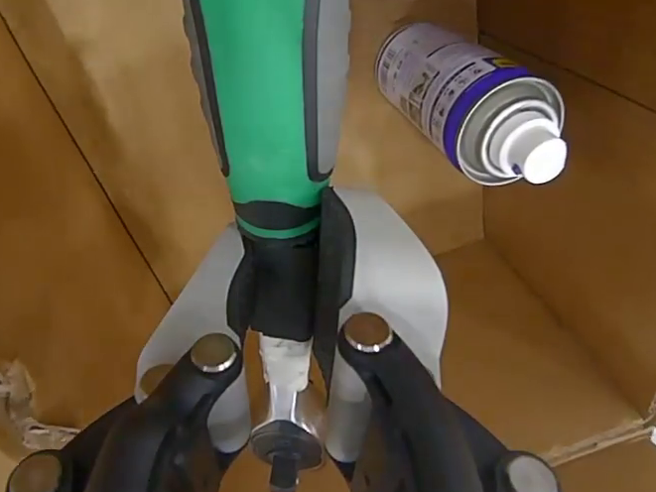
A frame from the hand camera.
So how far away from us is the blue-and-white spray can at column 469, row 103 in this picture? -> About 17.6 cm.
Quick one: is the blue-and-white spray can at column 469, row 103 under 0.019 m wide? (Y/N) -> N.
